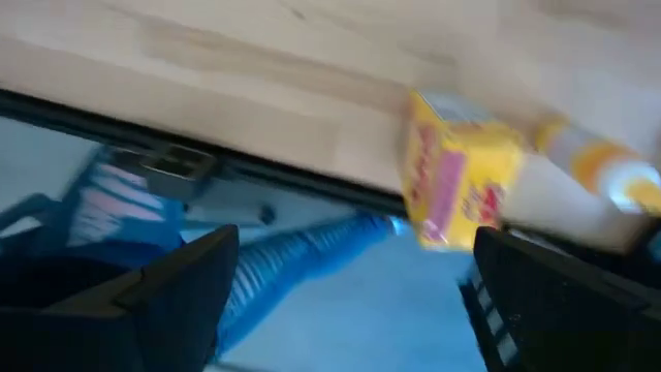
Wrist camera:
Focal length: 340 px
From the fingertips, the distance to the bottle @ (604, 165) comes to 19.1cm.
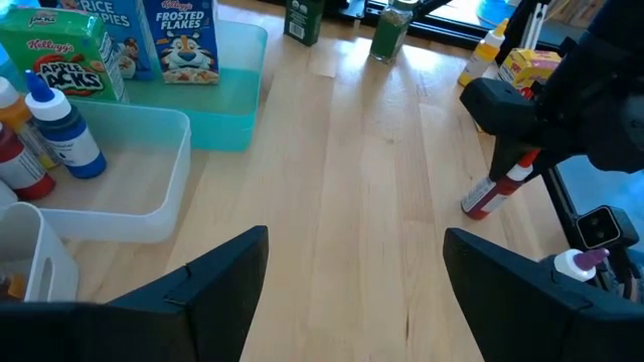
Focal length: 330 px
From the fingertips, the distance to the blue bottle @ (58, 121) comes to 30.7cm.
